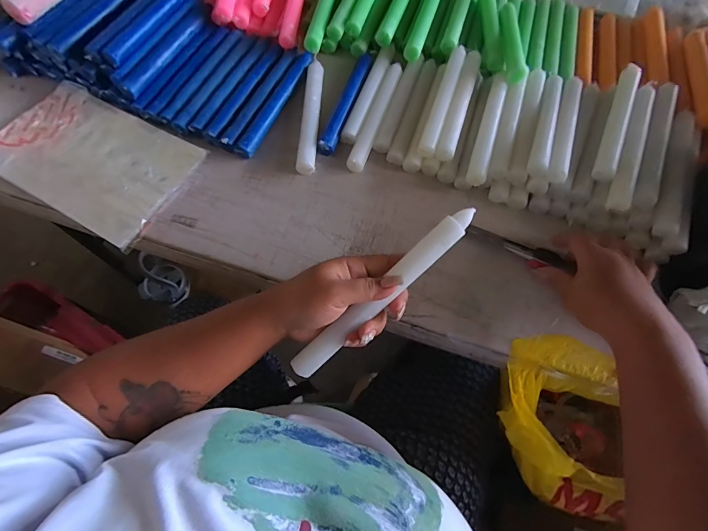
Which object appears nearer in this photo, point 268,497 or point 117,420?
point 268,497

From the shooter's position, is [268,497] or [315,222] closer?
[268,497]

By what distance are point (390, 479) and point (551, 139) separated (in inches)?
15.76

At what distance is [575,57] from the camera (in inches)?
21.49

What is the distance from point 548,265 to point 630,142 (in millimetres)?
179

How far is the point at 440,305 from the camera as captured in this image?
0.40 meters

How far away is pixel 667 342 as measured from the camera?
285 mm

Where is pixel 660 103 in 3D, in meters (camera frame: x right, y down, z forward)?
(0.379, -0.201, 0.459)

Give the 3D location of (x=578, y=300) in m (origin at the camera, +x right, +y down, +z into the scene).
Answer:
(0.208, 0.033, 0.342)

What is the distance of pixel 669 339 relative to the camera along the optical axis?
28.6 cm

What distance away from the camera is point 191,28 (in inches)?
21.60

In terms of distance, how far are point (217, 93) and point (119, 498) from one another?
0.47 metres

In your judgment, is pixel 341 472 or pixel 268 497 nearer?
pixel 268 497

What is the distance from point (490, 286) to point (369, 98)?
0.969 ft

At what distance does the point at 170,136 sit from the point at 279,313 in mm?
309

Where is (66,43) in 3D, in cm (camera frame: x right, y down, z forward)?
(-38.2, -29.5, 49.2)

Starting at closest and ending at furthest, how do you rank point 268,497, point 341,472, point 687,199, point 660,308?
point 268,497, point 341,472, point 660,308, point 687,199

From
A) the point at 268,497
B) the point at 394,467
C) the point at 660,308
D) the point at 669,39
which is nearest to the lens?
the point at 268,497

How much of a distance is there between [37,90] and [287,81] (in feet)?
1.22

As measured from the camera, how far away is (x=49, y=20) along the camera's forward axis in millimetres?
502

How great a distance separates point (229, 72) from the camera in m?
0.52

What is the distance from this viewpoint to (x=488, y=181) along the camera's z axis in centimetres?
45.3

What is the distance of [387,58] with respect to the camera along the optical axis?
54.2 centimetres
